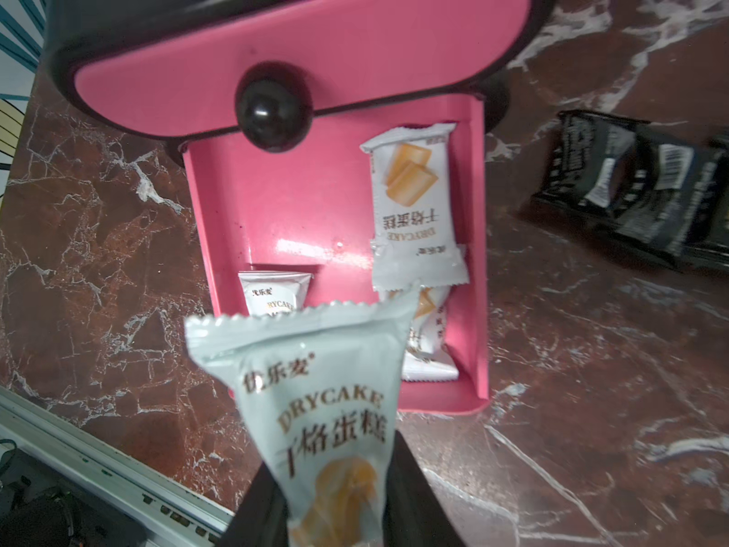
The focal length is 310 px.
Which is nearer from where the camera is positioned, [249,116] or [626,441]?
[249,116]

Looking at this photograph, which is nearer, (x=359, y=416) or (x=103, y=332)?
(x=359, y=416)

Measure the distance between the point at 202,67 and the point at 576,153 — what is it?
23.4 cm

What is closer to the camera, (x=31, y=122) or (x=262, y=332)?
(x=262, y=332)

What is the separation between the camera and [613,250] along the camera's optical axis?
0.235m

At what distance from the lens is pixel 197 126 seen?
144mm

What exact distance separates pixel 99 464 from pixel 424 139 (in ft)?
1.415

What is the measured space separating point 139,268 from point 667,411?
1.489ft

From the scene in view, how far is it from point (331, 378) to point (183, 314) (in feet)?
0.920

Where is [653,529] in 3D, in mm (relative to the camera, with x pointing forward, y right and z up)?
(219, 185, -155)

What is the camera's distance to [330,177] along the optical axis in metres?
0.203

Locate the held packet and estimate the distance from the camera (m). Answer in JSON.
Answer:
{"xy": [323, 418], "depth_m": 0.070}

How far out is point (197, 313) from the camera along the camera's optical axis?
0.944ft

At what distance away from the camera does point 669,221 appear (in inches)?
8.21

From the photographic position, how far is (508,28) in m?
0.109

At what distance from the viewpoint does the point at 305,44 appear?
0.346 feet

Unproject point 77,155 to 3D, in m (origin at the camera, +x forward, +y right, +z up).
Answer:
(0.332, -0.341, 0.130)

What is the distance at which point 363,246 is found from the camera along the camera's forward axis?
0.210 metres
